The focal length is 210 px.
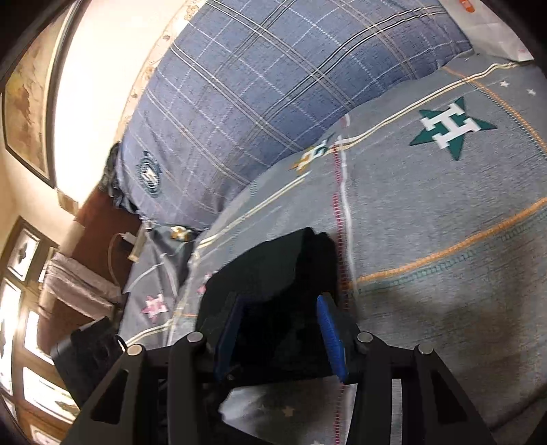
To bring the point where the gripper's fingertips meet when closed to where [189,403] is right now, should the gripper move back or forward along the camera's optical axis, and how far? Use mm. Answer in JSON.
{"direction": "back", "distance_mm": 84}

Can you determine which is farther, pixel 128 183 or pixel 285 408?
pixel 128 183

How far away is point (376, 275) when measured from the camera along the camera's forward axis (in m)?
0.158

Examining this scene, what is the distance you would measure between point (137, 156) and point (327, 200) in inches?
25.52

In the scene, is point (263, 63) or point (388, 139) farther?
point (263, 63)

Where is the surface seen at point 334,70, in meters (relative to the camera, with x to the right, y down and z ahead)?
(0.105, -0.311, 0.282)

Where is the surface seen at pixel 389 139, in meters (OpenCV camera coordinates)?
(0.136, -0.122, 0.206)

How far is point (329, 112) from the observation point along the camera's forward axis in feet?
1.150

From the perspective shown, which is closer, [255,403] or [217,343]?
[217,343]

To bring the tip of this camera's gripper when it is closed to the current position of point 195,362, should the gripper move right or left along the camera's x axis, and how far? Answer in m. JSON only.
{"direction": "left", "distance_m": 0.032}

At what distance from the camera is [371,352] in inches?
2.58

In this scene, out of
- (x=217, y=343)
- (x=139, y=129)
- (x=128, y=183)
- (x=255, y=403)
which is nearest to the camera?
(x=217, y=343)

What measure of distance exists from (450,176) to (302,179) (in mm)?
222

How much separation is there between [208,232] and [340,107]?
0.449 meters

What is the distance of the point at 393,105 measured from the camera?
231 millimetres

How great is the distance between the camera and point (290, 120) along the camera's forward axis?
0.380 m

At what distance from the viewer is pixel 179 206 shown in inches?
24.43

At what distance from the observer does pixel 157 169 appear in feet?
1.825

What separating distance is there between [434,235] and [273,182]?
0.321 m

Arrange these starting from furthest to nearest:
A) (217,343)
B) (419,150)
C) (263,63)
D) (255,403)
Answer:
(263,63) → (255,403) → (419,150) → (217,343)

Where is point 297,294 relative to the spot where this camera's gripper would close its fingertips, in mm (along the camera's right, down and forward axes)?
(13, 1, 13)

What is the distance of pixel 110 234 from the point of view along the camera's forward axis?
2.246 feet

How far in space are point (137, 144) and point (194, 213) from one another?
31.3 cm

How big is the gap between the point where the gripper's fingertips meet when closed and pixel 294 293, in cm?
1.7

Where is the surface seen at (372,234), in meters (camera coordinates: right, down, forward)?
(0.087, -0.005, 0.177)

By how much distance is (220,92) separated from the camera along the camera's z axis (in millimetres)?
366

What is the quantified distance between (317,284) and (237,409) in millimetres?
217
